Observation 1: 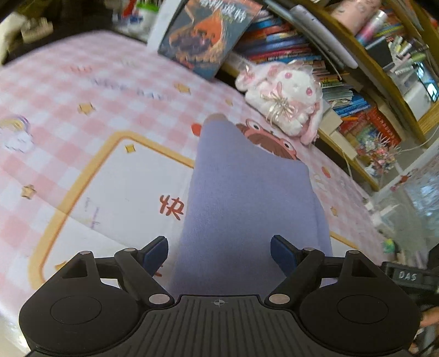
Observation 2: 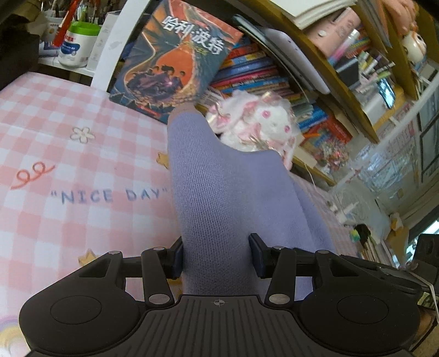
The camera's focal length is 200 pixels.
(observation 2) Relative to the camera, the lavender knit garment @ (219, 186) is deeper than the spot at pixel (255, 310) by 0.081 m.
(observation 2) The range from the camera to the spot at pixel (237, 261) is 0.120 m.
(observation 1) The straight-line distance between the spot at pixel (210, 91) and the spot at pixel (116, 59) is 0.217 m.
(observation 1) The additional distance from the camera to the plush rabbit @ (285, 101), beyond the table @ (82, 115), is 0.210 m.
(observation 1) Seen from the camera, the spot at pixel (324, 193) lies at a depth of 0.407 m.
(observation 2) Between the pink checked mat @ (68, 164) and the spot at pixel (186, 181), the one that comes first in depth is the spot at pixel (186, 181).
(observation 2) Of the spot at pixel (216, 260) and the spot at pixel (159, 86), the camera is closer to the spot at pixel (216, 260).
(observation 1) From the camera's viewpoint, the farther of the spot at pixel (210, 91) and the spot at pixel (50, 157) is the spot at pixel (210, 91).
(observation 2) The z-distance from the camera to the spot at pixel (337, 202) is 0.750 m.
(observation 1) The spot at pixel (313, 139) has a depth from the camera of 0.462 m.
